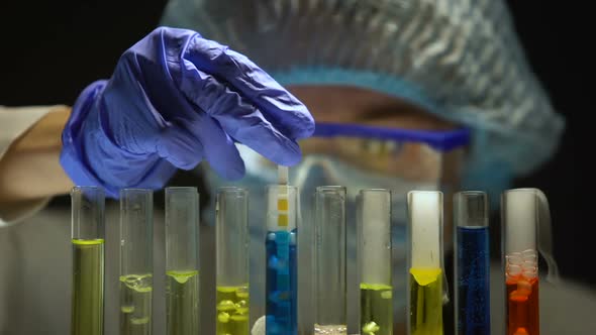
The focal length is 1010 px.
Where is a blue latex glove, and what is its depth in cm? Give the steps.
Pixel: (178, 116)
Edges: (63, 132), (295, 98)
Apparent size = √((295 − 63)² + (132 − 98)²) = 234 px
True size ≈ 12.5 cm
Depth = focal length × true size ÷ apparent size = 1010 × 12.5 ÷ 234 = 54.0 cm
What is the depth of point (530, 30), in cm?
65.0
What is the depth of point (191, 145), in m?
0.534
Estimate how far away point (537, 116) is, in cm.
64.4
